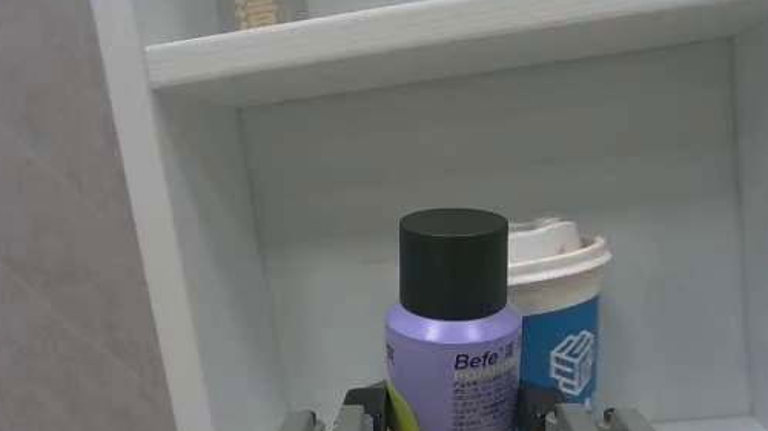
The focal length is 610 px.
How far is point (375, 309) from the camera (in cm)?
35.2
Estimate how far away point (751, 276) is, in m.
0.311
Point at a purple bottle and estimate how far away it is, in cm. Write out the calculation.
Pixel: (452, 327)
Opposite edges: (386, 331), (519, 331)
Apparent size = 519 - 386 = 133 px
Actual size ≈ 4.2 cm
Distance = focal length · actual size / apparent size = 610 · 4.2 / 133 = 19.3 cm
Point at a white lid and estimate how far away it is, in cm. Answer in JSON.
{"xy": [547, 247], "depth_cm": 24.6}
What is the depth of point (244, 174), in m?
0.340
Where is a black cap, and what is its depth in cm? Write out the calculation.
Pixel: (452, 247)
Opposite edges: (400, 264), (506, 264)
Apparent size = 506 - 400 = 106 px
Actual size ≈ 3.3 cm
Distance = focal length · actual size / apparent size = 610 · 3.3 / 106 = 19.0 cm
